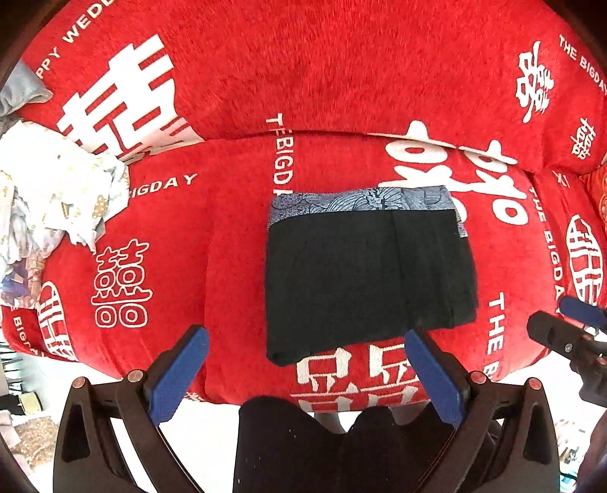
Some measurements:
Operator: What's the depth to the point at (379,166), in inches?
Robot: about 15.4 in
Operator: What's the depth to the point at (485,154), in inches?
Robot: about 14.4 in
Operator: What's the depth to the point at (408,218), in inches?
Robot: about 11.3 in
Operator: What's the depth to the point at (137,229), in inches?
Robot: about 15.4 in
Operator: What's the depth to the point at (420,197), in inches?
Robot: about 11.3 in
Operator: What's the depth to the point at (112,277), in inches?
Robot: about 14.3 in
